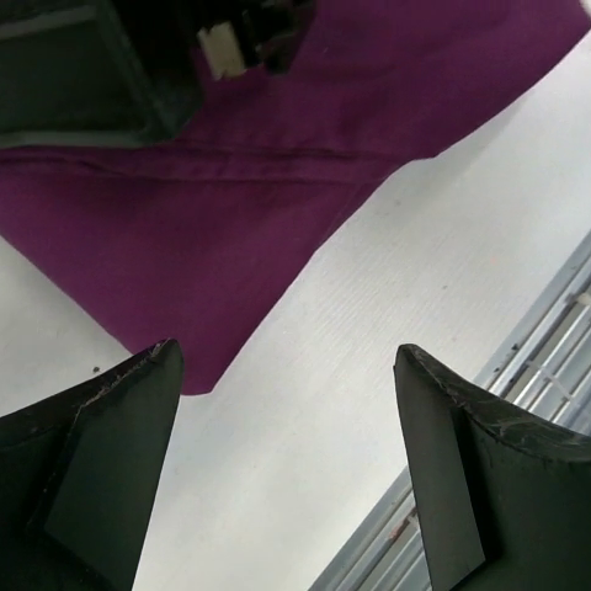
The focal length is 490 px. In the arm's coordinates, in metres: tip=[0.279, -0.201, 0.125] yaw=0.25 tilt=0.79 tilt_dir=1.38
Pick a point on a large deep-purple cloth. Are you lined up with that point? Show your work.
Large deep-purple cloth: at (180, 239)
Going straight down, the gripper lands at: (234, 314)
Offset right in the image ≈ -0.021 m
Offset up in the image ≈ 0.032 m
Image right, in the arm's axes = (cos(yaw), sin(yaw)) = (cos(0.25), sin(0.25)) = (0.969, 0.247)
Image up, in the arm's axes = (-sin(yaw), cos(yaw)) = (-0.247, 0.969)
Move = offset right × image right + offset up × image up = -0.021 × (0.969, 0.247) + 0.032 × (-0.247, 0.969) = (-0.028, 0.026) m
Goal = tip + move = (0.279, -0.201) + (-0.028, 0.026) = (0.251, -0.175) m
Length of the move = √((-0.028)² + 0.026²) = 0.038 m
Lined up (within 0.02 m)? 0.038 ≥ 0.02, so no
